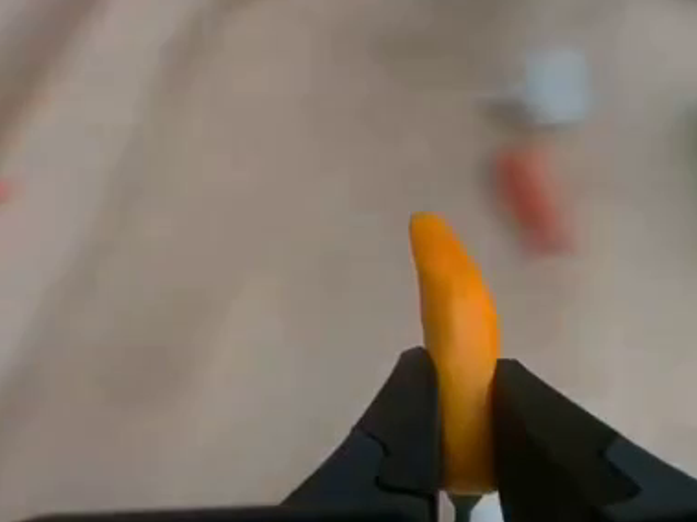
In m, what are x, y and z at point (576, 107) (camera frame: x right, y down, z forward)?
(0.119, -0.080, 0.304)

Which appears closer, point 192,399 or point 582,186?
point 192,399

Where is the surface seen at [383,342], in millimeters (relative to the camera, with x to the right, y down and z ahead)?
(14, 31, 224)

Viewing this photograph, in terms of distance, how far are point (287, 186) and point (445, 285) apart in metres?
0.151

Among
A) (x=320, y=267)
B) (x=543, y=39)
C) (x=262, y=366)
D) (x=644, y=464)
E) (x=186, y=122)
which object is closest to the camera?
(x=644, y=464)

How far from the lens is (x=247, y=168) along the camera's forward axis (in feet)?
0.818

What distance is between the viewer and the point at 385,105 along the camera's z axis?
27.9 cm

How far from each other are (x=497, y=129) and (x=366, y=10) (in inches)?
3.62

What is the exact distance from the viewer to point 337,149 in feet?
0.860

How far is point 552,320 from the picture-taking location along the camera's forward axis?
24.1 centimetres

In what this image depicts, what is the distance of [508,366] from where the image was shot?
100 millimetres

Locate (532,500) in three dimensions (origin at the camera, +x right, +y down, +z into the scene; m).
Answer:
(0.025, 0.032, 0.077)

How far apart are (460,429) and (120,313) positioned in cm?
15.4

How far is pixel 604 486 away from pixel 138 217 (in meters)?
0.203

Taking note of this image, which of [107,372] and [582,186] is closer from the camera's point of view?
[107,372]

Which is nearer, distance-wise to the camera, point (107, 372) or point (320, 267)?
point (107, 372)

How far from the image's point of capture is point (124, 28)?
0.892ft

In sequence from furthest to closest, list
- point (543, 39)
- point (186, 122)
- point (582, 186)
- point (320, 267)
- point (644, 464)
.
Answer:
point (543, 39), point (582, 186), point (186, 122), point (320, 267), point (644, 464)

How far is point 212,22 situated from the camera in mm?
283

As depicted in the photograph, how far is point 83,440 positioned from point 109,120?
0.411 ft

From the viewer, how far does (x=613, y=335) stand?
0.242m

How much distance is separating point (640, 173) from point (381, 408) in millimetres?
261

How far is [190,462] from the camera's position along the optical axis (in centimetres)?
19.3
